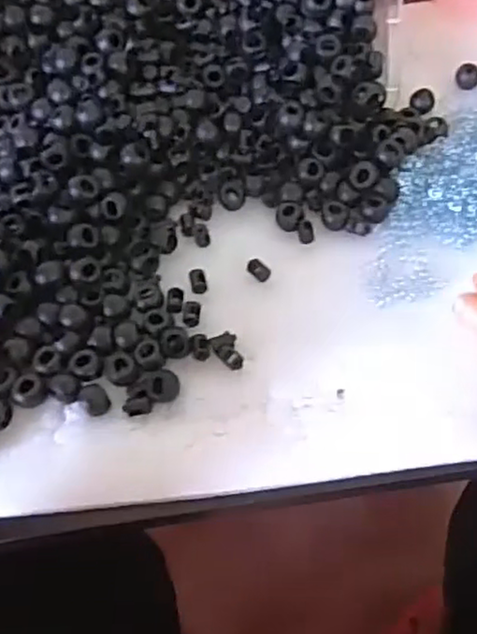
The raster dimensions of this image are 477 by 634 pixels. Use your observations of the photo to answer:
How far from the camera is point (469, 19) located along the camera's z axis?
49.4 cm

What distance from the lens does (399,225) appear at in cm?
39.3

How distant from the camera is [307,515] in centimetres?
113.8

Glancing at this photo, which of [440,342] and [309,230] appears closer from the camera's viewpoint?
[440,342]

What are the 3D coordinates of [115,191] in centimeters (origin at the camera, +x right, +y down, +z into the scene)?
(-7.2, -7.5, 41.2)

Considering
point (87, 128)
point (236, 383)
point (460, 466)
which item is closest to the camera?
point (460, 466)

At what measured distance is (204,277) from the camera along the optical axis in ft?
1.304

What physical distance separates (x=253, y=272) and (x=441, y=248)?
111 millimetres

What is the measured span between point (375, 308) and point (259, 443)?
9.9cm

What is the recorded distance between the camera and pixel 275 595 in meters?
1.147

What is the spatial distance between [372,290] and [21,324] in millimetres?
197

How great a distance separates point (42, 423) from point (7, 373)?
34mm

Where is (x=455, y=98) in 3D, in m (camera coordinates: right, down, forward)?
(0.150, -0.151, 0.450)

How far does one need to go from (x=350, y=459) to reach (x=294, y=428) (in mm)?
34

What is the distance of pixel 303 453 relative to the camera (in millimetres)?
339

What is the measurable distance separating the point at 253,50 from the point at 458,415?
26.5cm

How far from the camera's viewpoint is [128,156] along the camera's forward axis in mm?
415

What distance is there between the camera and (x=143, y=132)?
426mm

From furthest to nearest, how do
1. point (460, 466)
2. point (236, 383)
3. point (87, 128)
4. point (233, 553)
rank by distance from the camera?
1. point (233, 553)
2. point (87, 128)
3. point (236, 383)
4. point (460, 466)

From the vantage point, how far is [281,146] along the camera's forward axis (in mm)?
422

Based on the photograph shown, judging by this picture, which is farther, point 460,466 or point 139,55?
point 139,55

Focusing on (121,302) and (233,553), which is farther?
(233,553)

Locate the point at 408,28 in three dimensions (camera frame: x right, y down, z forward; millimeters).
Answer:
(130, -220, 501)
